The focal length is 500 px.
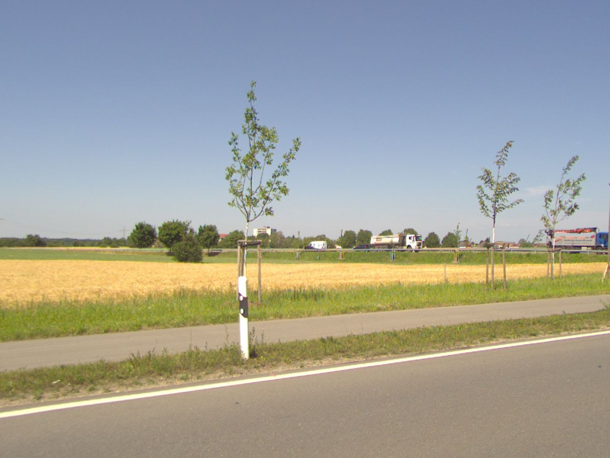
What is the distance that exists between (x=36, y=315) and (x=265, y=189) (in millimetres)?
6536

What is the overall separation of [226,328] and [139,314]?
2.74 meters

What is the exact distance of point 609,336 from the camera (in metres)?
7.65

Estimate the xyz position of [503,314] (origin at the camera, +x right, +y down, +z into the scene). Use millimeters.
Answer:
(4475, 1848, 11185)

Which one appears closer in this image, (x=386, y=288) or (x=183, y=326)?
(x=183, y=326)

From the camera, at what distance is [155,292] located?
45.8 ft

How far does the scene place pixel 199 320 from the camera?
1104 centimetres

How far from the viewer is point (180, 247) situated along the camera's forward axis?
77062mm

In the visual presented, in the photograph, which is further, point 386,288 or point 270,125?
point 386,288

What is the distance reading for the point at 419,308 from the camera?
1273 cm

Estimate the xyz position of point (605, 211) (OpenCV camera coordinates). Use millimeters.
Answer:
(13890, -751, 22949)

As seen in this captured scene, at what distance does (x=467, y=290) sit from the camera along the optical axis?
17604 millimetres

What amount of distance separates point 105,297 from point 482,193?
45.2ft

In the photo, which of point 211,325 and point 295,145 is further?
point 295,145

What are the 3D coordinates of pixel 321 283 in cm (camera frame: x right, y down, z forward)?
(62, 205, 1966)

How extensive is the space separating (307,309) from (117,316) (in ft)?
14.7

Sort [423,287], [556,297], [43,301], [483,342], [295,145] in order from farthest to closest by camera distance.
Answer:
1. [423,287]
2. [556,297]
3. [295,145]
4. [43,301]
5. [483,342]

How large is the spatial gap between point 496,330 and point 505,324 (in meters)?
0.66

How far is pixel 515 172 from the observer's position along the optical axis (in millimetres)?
19202

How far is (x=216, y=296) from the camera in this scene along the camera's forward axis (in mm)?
14867

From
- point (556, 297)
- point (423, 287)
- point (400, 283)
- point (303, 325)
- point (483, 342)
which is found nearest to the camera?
point (483, 342)

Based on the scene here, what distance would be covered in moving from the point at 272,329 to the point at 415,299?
6.73m

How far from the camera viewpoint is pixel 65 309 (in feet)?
38.1
